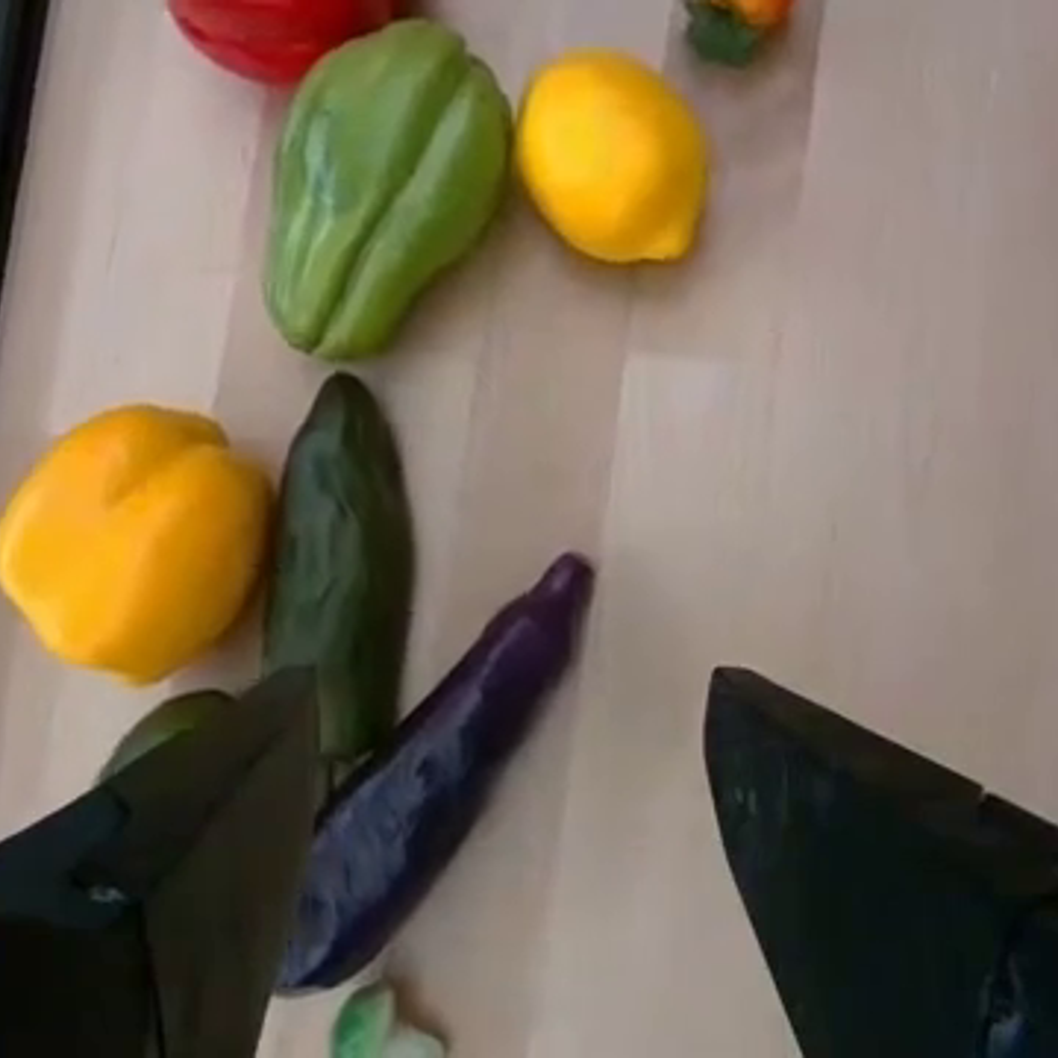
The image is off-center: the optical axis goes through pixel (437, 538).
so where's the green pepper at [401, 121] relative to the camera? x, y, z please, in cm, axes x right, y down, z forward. (-1.1, -12.1, 27.4)
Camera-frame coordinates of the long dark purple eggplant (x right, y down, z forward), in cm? (-1.1, 8.2, 27.9)
